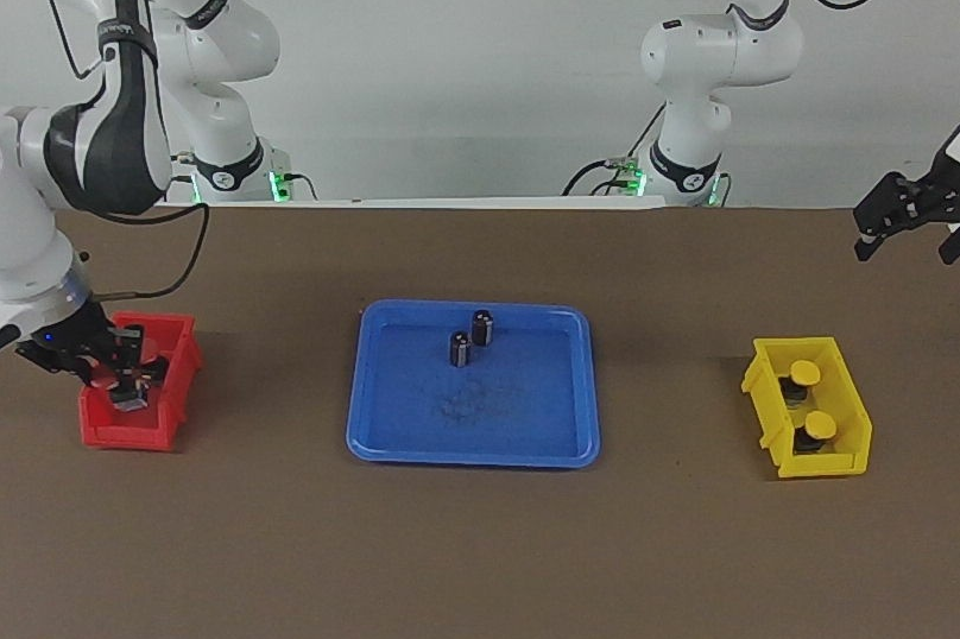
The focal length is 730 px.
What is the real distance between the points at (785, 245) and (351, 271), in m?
0.715
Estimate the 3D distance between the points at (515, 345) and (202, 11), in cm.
65.1
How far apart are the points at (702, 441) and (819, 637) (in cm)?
27.0
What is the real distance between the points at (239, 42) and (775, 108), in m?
1.377
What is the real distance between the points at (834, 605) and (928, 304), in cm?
55.1
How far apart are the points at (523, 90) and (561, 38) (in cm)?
15.6
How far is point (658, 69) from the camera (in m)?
1.136
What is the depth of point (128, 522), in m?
0.911
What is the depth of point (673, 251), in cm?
119.4
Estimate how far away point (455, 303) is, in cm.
108.9
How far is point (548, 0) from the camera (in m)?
1.603
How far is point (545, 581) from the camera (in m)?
0.880
